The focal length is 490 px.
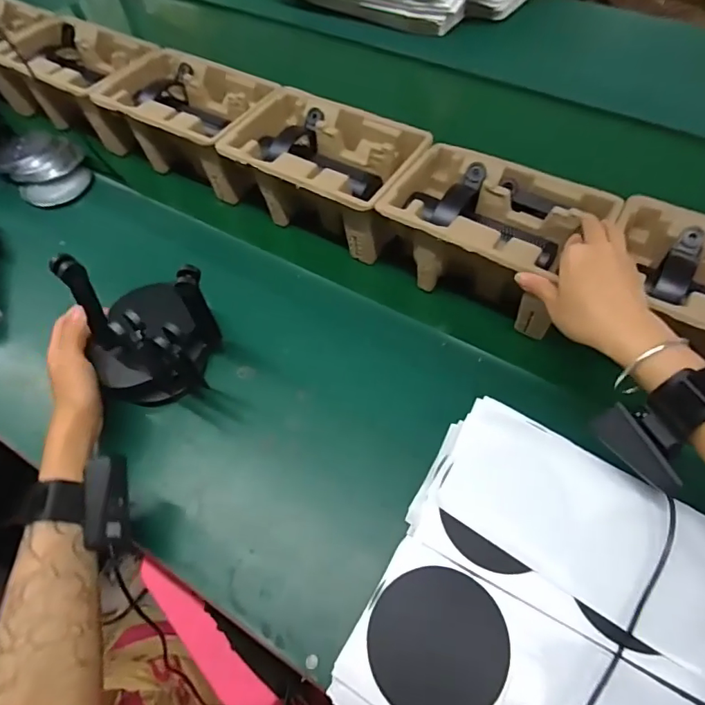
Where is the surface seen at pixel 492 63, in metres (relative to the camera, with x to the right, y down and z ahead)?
(0.493, -1.012, 1.737)

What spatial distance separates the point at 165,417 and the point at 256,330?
0.14 metres

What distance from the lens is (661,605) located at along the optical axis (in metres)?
0.35

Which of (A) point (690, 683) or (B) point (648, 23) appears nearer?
(A) point (690, 683)

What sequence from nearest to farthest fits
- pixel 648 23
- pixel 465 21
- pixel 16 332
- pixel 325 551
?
pixel 325 551 → pixel 16 332 → pixel 465 21 → pixel 648 23

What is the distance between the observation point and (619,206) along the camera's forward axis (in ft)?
1.66

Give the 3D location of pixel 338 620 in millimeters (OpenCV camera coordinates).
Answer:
(-11, 221, 397)

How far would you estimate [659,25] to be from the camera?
151.3 cm

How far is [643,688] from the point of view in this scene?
30.7 cm

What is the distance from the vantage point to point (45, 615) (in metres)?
0.35

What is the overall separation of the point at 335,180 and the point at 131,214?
0.31 metres

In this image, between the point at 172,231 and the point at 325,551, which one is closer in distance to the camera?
the point at 325,551

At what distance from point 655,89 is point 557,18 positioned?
393mm

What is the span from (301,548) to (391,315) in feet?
0.90

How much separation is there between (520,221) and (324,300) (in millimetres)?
243

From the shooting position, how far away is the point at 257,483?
0.47 m

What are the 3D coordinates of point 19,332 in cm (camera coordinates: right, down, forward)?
(-40.3, -2.4, 60.7)

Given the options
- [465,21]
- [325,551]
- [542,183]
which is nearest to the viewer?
[325,551]

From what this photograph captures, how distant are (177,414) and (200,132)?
1.194 feet

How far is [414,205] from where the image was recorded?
20.40 inches

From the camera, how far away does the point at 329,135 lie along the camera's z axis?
609 millimetres

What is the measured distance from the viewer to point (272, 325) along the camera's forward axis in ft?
1.91

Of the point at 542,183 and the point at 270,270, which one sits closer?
the point at 542,183
